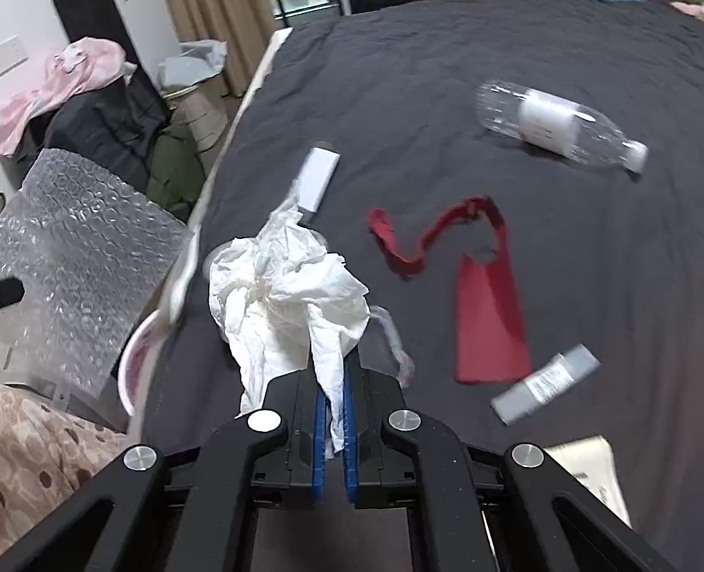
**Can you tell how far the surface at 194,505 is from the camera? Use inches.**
2.0 inches

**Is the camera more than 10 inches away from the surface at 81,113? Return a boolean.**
True

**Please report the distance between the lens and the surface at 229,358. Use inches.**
11.0 inches

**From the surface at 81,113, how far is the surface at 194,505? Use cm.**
106.8 centimetres

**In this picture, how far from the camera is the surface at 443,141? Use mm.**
441 millimetres

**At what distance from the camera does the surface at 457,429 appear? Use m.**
0.229 metres

